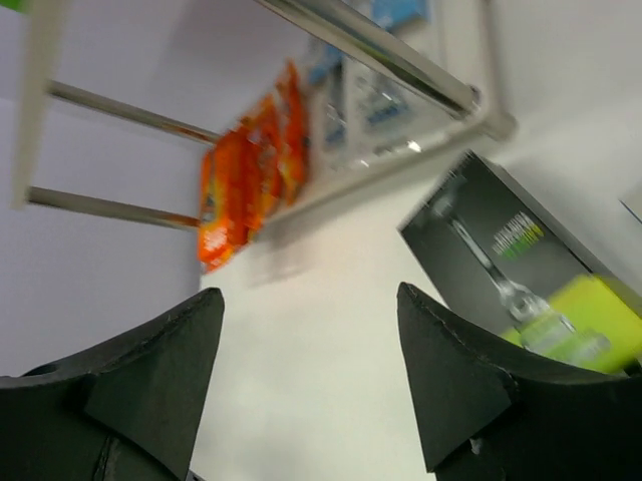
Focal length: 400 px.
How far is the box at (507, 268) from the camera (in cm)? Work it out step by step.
Physical span ≈ 18.0 cm
Edge pixels: (431, 196), (616, 370)
Apparent span = √((616 - 431)² + (370 - 196)²) = 254 px
Depth = focal length × physical span / apparent span = 400 × 18.0 / 254 = 28.3 cm
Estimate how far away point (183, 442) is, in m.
0.10
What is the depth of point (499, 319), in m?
0.28
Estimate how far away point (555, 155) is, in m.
0.32
